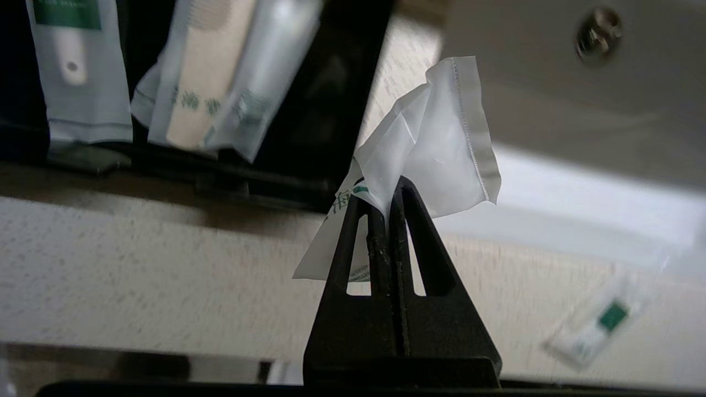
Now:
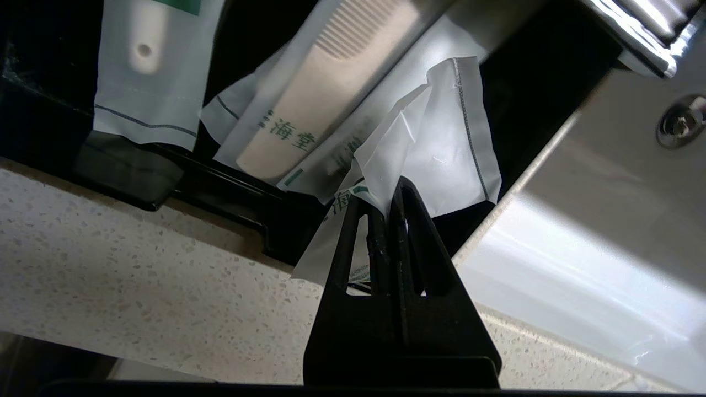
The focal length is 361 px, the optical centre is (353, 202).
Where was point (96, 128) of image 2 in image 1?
[53, 138]
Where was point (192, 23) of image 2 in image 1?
[99, 37]
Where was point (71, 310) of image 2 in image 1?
[78, 310]
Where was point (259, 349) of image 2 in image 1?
[248, 315]
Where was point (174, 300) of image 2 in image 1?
[160, 282]
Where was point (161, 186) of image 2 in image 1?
[108, 164]
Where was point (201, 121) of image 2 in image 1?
[132, 114]
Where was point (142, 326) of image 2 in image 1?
[140, 313]
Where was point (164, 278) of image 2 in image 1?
[147, 264]
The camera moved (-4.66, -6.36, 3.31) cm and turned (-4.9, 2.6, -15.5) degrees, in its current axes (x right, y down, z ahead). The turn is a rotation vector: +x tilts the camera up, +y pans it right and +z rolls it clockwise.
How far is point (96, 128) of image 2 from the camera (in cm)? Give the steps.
Same point in image 1: (53, 138)
Lens distortion: small
Without the rotation = (53, 138) rotated by (4.9, -2.6, 15.5) degrees = (50, 16)
Shift in y = 16 - 128 = -112 px
Pixels from centre = 16 - 202 = -186 px
Depth = (focal length * move down - pixels from centre * move ahead) / shift = (361 * (-6.36) - (-186) * 3.31) / (-112) = (-2295.96 - (-615.66)) / (-112) = -1680.3 / (-112) = 15.0 cm
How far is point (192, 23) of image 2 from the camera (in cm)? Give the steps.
Same point in image 1: (99, 37)
Lens distortion: small
Without the rotation = (99, 37) rotated by (4.9, -2.6, 15.5) degrees = (122, -79)
Shift in y = -79 - 23 = -102 px
Pixels from centre = -79 - 202 = -281 px
Depth = (focal length * move down - pixels from centre * move ahead) / shift = (361 * (-6.36) - (-281) * 3.31) / (-102) = (-2295.96 - (-930.11)) / (-102) = -1365.85 / (-102) = 13.4 cm
